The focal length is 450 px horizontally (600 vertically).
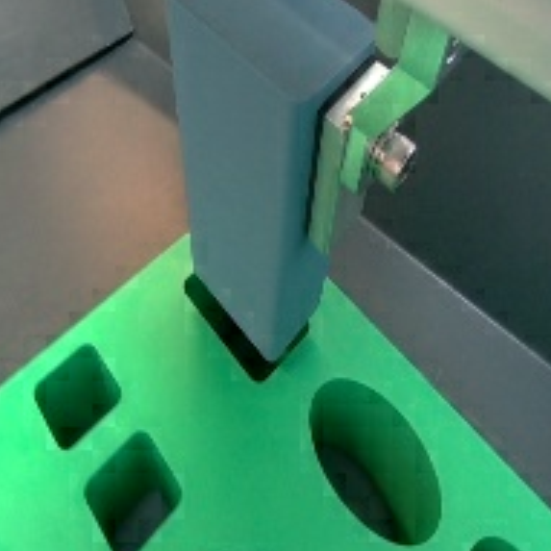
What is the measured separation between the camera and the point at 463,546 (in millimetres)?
167

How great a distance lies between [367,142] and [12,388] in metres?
0.154

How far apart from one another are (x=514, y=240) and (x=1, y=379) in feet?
0.923

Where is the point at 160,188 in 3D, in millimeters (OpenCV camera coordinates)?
(-79, -44, 301)

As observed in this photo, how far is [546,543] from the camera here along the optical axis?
0.560ft

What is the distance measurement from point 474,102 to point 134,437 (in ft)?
0.682

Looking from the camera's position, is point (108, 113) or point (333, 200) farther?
point (108, 113)

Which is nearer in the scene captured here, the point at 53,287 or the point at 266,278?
the point at 266,278

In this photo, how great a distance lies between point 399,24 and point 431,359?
0.189 meters

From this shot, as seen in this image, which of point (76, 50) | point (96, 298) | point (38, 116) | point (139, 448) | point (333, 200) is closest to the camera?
point (333, 200)

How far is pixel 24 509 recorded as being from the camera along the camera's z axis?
0.155m

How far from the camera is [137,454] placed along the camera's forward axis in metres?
0.181

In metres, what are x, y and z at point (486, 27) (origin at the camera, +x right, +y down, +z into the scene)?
(0.032, -0.028, 0.068)

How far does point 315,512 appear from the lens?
0.166 m

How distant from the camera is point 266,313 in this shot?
163 millimetres

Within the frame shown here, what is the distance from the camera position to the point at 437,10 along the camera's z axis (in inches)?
2.80

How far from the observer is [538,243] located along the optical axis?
0.815ft

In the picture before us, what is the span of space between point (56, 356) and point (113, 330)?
0.080 feet

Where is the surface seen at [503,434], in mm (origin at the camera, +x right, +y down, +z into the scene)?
(118, 62, 244)

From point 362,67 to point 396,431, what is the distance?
12.3 cm

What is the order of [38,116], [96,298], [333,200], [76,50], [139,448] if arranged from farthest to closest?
1. [76,50]
2. [38,116]
3. [96,298]
4. [139,448]
5. [333,200]

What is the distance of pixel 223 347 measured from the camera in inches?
7.62

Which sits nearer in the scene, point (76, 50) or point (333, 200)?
point (333, 200)
